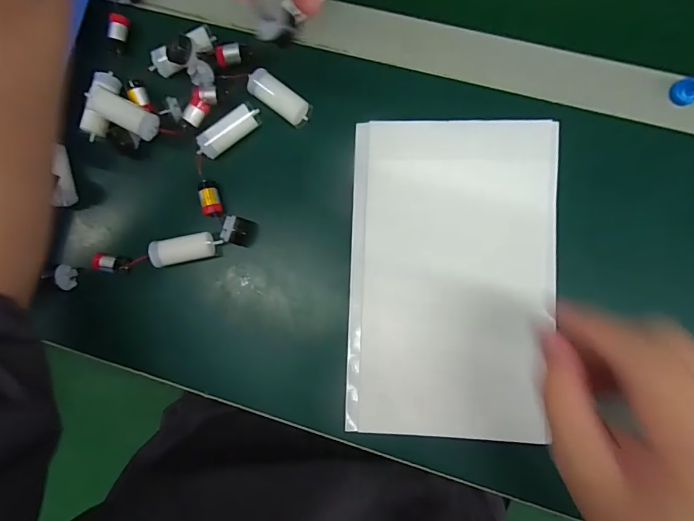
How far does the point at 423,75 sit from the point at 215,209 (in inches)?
7.62

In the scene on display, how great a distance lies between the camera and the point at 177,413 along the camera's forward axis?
462 mm

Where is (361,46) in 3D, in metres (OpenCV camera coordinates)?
(0.010, -0.171, 0.351)

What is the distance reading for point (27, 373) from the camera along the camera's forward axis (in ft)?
0.767

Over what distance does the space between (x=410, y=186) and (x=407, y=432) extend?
185 millimetres

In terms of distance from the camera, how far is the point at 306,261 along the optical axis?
1.115 feet

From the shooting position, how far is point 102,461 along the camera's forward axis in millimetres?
399

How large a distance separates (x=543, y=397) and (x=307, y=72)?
0.281 metres

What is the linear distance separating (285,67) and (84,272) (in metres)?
0.237

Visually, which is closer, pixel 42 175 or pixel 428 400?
pixel 42 175

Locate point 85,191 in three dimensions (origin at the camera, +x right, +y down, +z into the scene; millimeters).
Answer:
(-227, -59, 355)

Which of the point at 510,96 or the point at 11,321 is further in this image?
the point at 510,96

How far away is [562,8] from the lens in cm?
43.3

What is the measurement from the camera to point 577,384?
209mm

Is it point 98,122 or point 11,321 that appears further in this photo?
point 98,122

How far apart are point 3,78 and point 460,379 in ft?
1.047

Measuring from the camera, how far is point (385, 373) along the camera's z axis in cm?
32.8

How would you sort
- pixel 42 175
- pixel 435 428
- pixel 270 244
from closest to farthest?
pixel 42 175 → pixel 435 428 → pixel 270 244

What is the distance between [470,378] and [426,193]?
14.2cm

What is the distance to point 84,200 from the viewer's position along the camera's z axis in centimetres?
35.5

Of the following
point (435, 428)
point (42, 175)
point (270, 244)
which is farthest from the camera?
point (270, 244)

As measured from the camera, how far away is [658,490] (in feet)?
0.582

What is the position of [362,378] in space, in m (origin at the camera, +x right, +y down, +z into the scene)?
(0.011, 0.091, 0.328)
